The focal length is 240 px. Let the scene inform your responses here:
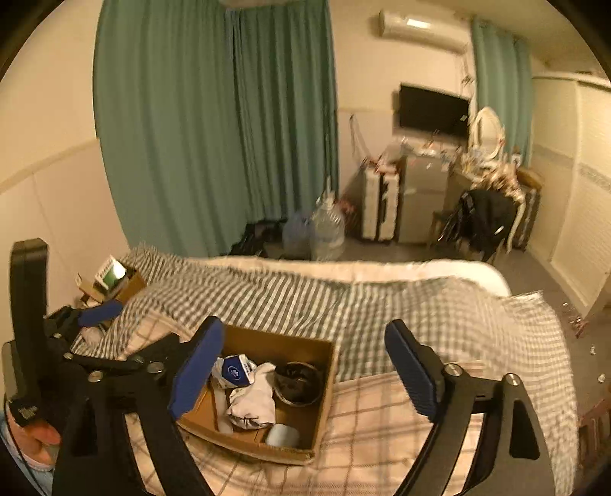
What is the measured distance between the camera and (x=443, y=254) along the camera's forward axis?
4.436 ft

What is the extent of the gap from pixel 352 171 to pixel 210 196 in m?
1.318

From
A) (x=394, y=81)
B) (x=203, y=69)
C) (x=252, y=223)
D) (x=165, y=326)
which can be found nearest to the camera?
(x=165, y=326)

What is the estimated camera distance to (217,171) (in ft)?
5.501

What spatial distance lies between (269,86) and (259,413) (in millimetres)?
2394

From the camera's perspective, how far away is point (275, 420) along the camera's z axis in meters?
0.291

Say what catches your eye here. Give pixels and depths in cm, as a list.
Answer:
- green checked blanket (344, 305): 50.5 cm
- dark round bowl (300, 384): 33.9 cm
- open cardboard box (325, 397): 26.7 cm
- blue-and-white tissue packet (235, 372): 33.6 cm
- rolled white cloth (254, 405): 29.4 cm
- white earbud case (283, 435): 27.9 cm

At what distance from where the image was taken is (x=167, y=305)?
0.457 m

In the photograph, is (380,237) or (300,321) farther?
(380,237)

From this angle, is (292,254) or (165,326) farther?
(292,254)

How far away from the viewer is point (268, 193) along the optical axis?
237.2 centimetres

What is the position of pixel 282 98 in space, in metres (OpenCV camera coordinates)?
(-0.208, -1.473, 1.843)

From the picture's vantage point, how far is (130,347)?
0.357 m

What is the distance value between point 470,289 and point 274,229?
202.2 centimetres

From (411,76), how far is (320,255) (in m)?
1.868

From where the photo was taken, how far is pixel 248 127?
198.0 centimetres

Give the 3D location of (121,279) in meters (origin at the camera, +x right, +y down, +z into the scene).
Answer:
(-0.530, 0.069, 0.525)

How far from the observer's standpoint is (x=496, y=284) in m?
0.599
